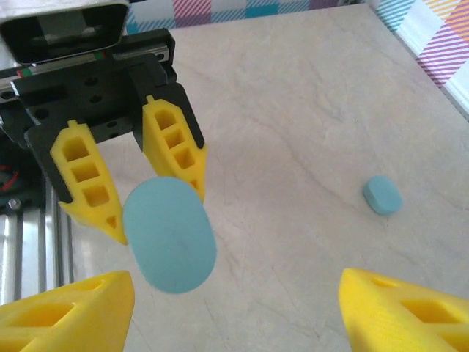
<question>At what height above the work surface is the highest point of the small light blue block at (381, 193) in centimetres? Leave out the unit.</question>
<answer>2.5</answer>
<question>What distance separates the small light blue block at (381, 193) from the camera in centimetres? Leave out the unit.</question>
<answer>42.4</answer>
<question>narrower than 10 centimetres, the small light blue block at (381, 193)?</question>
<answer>Yes.</answer>
